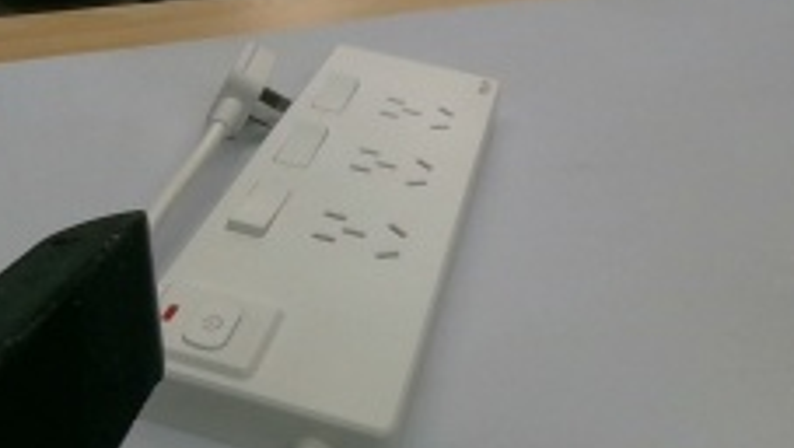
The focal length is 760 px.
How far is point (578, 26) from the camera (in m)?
0.49
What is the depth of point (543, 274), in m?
0.30
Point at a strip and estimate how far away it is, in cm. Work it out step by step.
Position in the image: (355, 211)
Edges: (208, 216), (443, 284)
Apparent span = √((443 − 208)² + (284 − 216)²) = 245 px
Actual span ≈ 8.6 cm
Depth = focal length × actual span ÷ apparent span = 760 × 8.6 ÷ 245 = 26.7 cm
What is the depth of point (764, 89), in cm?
45.8
